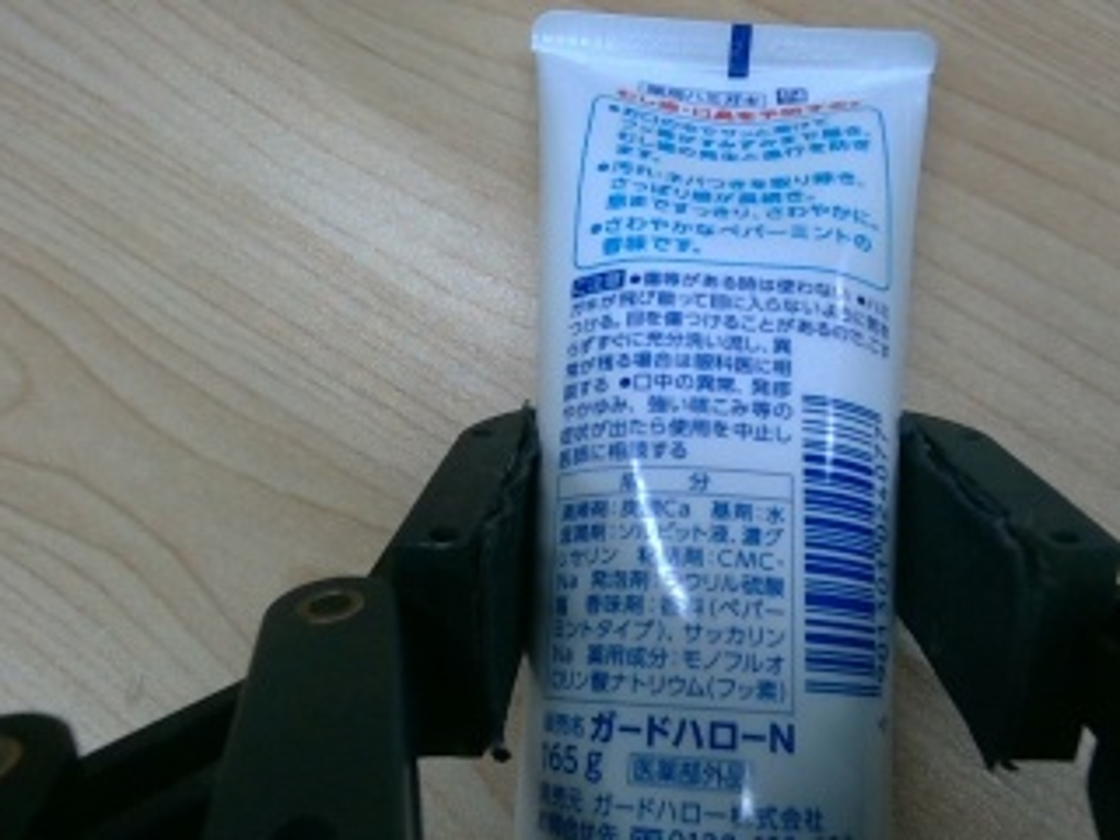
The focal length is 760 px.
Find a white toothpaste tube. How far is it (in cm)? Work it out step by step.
Position in the image: (736, 131)
Endpoints: (544, 426), (893, 432)
Size in pixels = √((893 − 544)² + (432 − 426)²) = 349 px
Real size ≈ 3.9 cm
Depth = focal length × real size ÷ size in pixels = 760 × 3.9 ÷ 349 = 8.5 cm
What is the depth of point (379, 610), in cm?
6.3
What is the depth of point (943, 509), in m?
0.08
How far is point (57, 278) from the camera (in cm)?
12.0
